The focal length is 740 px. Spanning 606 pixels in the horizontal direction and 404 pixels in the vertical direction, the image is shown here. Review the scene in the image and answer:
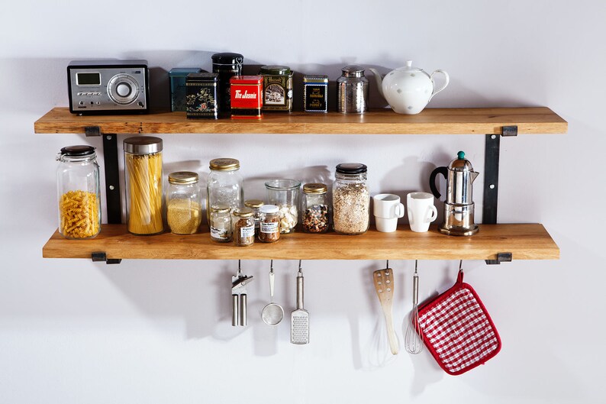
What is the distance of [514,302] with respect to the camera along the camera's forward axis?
2123 mm

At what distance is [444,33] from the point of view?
6.40ft

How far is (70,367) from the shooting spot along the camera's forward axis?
219cm

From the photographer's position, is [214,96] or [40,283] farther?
[40,283]

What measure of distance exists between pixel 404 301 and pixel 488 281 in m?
0.25

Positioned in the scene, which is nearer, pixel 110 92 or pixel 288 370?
pixel 110 92

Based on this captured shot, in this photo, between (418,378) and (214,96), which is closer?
(214,96)

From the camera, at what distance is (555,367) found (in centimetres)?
216

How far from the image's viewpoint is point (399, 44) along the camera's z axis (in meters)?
1.95

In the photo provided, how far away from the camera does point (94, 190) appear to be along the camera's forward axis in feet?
6.38

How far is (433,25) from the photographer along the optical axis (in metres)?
1.94

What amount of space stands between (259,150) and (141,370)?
29.4 inches

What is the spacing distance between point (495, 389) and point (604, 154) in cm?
75

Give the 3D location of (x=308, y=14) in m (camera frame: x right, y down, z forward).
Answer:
(0.02, -0.49, 1.94)

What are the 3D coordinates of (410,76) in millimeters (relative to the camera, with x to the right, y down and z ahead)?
(268, -310, 1834)

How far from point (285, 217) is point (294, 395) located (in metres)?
0.59

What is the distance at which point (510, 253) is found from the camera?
6.12 feet

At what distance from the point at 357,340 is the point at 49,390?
93 cm

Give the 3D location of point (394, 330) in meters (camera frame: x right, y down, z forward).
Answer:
(0.27, 0.37, 2.15)

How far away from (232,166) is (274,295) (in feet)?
1.43

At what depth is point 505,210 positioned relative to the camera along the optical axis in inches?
81.2
